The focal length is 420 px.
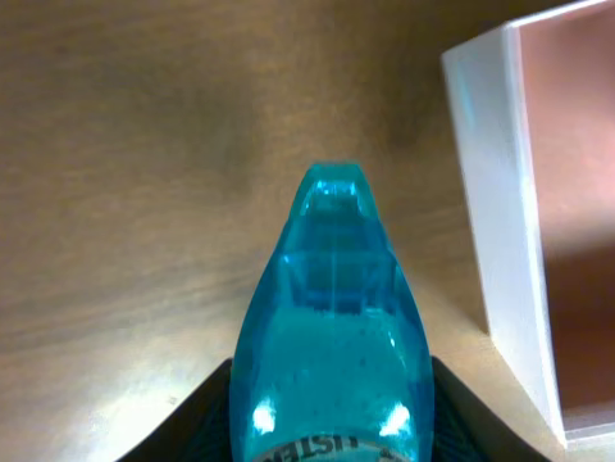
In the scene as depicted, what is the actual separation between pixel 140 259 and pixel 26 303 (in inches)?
3.50

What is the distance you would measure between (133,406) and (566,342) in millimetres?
307

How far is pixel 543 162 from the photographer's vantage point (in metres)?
0.242

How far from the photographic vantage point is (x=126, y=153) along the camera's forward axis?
0.851 feet

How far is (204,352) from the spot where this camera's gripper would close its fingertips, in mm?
221

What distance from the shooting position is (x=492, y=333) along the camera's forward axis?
0.890 feet

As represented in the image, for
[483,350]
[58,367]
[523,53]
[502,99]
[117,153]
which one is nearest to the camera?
[502,99]

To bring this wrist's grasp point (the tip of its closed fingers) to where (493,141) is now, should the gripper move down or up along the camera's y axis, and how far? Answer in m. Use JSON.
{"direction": "up", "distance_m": 0.073}

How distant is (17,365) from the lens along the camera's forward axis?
1.017 ft

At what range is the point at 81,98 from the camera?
252 mm

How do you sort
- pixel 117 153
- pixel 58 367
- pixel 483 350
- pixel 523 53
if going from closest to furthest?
1. pixel 523 53
2. pixel 117 153
3. pixel 483 350
4. pixel 58 367

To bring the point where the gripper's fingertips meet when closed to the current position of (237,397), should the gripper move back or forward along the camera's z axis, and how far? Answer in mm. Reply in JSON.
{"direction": "back", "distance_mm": 22}

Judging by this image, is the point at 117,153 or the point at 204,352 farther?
the point at 204,352

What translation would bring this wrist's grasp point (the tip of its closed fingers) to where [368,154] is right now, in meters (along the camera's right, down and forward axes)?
(0.031, -0.080, 0.153)

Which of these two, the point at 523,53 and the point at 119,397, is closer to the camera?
the point at 523,53

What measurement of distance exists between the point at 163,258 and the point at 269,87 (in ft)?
0.421

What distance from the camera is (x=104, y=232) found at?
0.904 ft

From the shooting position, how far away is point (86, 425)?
1.056 feet

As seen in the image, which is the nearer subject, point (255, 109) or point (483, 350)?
point (255, 109)

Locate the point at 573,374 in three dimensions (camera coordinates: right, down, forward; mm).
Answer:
(152, 82, 226)

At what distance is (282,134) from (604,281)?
0.752ft

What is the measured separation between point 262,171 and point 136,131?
3.06 inches

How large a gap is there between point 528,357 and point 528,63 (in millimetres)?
162

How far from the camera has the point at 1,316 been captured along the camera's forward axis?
29.9cm

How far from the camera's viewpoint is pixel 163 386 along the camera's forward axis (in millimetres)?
307

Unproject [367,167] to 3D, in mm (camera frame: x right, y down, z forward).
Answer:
(37, -39, 251)

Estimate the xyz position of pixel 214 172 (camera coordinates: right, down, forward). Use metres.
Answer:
(-0.056, -0.036, 0.259)
